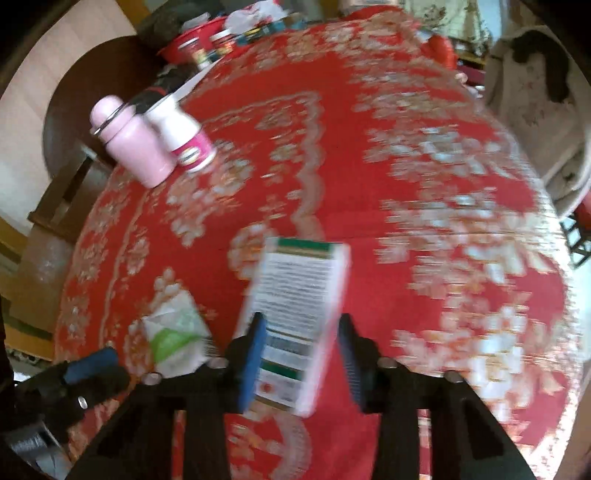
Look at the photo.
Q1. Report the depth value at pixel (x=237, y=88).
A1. 388mm

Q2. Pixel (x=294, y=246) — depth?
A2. 143mm

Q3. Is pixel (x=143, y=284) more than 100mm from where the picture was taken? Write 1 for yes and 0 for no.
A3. 1

